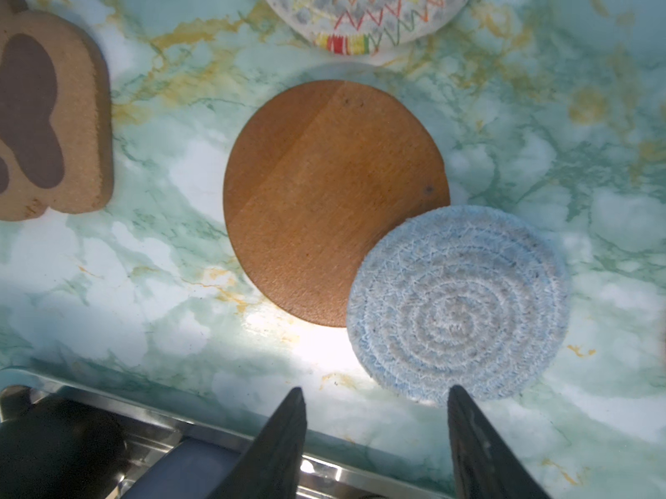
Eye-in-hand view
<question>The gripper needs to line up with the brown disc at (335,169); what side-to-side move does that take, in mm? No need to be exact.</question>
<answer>16mm to the left</answer>
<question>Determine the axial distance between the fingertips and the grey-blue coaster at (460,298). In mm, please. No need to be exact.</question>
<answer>45mm</answer>
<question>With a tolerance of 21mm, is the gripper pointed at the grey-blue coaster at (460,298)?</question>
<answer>no</answer>
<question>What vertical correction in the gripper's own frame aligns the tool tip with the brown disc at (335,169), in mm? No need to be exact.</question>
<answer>60mm up</answer>
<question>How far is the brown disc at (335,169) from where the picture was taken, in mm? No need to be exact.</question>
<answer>127mm</answer>
